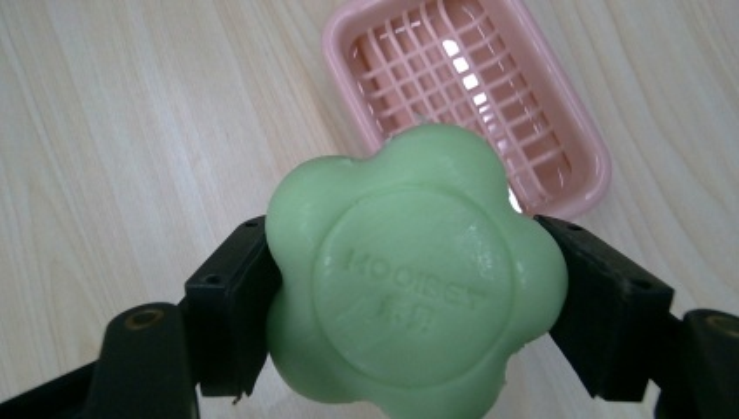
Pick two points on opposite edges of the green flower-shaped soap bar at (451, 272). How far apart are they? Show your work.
Actual size: about 5.5 cm
Opposite edges: (283, 272), (565, 272)
Size in pixels = 565 - 283 = 282 px
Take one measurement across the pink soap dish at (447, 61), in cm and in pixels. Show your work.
Actual size: about 9.4 cm
Opposite edges: (349, 109), (583, 109)
Size in pixels = 583 - 349 = 234 px
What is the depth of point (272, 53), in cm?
19.4
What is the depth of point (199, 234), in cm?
18.7
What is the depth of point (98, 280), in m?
0.19
